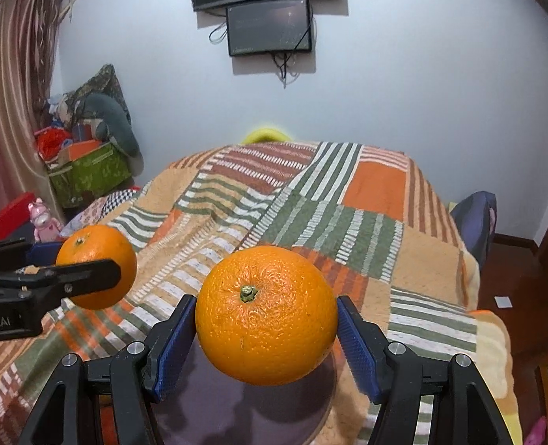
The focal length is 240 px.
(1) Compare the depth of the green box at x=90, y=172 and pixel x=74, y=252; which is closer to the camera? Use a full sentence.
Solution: In the comparison between the green box at x=90, y=172 and pixel x=74, y=252, the closer to the camera is pixel x=74, y=252.
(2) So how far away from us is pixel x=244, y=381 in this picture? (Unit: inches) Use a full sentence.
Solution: The picture puts pixel x=244, y=381 at a depth of 3.3 inches.
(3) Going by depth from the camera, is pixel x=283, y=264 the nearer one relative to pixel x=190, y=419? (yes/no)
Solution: Yes.
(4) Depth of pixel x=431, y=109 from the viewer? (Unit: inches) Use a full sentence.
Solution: The distance between the lens and pixel x=431, y=109 is 36.7 inches.
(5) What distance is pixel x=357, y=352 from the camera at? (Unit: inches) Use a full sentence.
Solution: The camera sees pixel x=357, y=352 at a depth of 2.9 inches.
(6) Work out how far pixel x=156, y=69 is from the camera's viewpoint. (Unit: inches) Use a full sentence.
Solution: The distance from the camera to pixel x=156, y=69 comes out to 42.4 inches.
